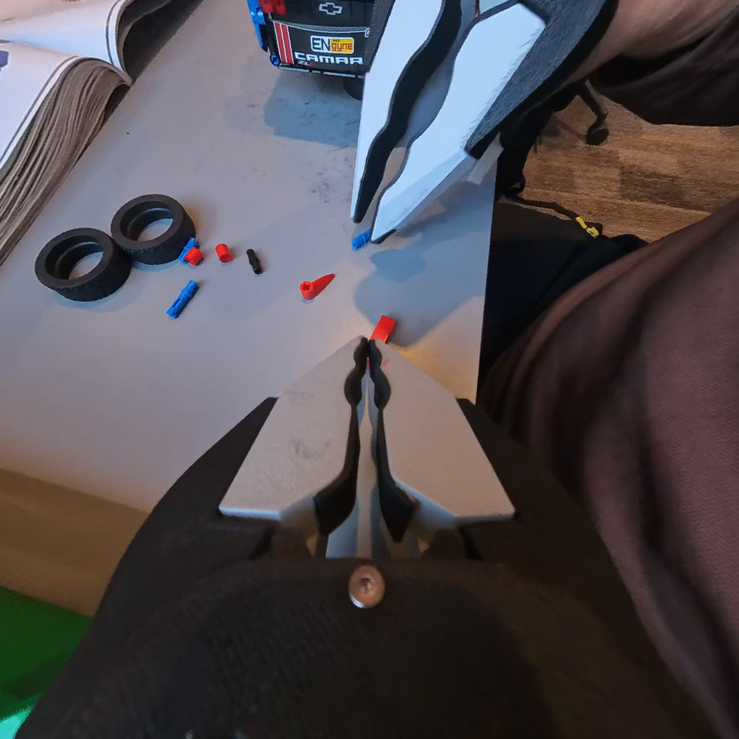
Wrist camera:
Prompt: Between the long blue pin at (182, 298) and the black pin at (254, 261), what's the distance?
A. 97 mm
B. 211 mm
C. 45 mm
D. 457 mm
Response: C

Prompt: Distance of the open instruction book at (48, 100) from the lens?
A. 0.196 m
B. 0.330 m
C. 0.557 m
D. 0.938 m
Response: A

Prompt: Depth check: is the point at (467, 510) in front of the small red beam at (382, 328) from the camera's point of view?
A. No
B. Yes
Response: B

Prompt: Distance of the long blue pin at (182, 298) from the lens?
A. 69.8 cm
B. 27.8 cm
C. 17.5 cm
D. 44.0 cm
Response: C

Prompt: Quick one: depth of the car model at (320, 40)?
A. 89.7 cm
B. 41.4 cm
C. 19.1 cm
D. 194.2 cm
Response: C

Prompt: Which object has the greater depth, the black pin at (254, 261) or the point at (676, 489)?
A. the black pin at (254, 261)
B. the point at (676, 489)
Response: A

